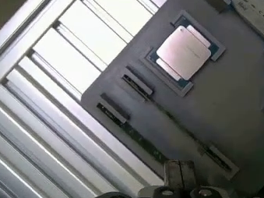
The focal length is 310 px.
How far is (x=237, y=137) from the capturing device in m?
0.305

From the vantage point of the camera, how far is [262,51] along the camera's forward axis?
296 mm

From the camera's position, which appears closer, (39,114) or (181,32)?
(181,32)

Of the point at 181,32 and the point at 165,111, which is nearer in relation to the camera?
the point at 181,32

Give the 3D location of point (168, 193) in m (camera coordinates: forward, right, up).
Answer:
(0.111, 0.013, -0.033)

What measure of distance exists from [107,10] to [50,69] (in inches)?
3.37

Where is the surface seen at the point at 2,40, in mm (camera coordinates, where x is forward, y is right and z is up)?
(320, -132, 61)

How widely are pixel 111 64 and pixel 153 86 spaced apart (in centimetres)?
4.7

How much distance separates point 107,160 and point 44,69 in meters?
0.114

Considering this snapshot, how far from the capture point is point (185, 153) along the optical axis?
31.1cm

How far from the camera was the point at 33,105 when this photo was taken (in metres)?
0.329

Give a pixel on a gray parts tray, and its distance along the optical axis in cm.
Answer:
[243,118], 30.3 cm

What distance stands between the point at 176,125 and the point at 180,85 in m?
0.041

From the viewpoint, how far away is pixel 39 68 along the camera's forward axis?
32.3 centimetres

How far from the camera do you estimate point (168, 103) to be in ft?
1.010

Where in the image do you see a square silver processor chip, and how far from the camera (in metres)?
[182, 52], 0.289 metres

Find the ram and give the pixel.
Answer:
[141, 136]

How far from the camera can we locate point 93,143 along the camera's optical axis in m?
0.326

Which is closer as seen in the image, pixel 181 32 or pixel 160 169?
pixel 181 32

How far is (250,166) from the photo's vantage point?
12.06 inches
